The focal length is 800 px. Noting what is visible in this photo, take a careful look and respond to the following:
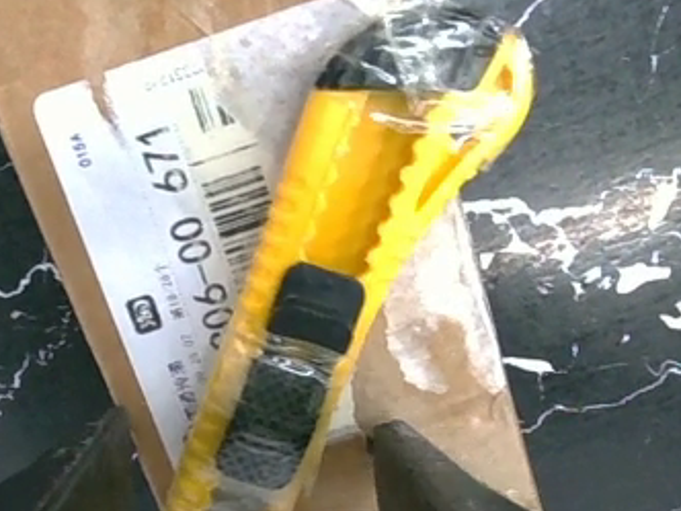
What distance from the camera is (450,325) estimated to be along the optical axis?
147 millimetres

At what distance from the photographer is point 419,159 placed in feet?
0.425

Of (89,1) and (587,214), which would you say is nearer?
(89,1)

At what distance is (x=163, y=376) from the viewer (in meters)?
0.144

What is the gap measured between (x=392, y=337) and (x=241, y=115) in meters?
0.047

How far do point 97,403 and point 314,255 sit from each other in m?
0.115

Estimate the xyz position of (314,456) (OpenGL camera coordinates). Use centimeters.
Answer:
(-0.5, -3.6, -14.1)

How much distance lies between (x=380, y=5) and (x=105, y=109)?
4.8cm

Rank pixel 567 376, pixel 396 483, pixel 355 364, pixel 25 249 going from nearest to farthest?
pixel 396 483
pixel 355 364
pixel 25 249
pixel 567 376

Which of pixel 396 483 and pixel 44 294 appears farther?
pixel 44 294

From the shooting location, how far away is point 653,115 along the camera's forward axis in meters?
0.216

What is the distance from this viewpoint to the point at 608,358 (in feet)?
0.750

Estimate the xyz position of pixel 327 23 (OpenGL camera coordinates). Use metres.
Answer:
(-0.002, 0.038, -0.135)

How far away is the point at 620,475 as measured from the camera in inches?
9.31

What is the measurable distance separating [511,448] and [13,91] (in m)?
0.110

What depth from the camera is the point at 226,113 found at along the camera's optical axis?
0.136 m

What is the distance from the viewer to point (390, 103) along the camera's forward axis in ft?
0.420

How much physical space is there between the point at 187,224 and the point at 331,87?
34mm

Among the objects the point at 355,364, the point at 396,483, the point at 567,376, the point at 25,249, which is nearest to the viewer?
the point at 396,483

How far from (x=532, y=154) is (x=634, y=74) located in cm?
3.1

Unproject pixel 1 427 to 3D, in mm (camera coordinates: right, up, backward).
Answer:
(-97, -49, -217)

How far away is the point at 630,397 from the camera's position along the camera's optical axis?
232 mm

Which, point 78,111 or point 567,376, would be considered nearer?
point 78,111
